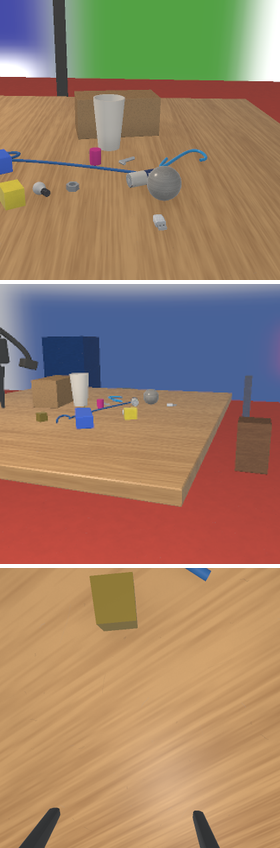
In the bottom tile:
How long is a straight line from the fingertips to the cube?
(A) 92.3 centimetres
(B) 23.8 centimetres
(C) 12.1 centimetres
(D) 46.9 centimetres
C
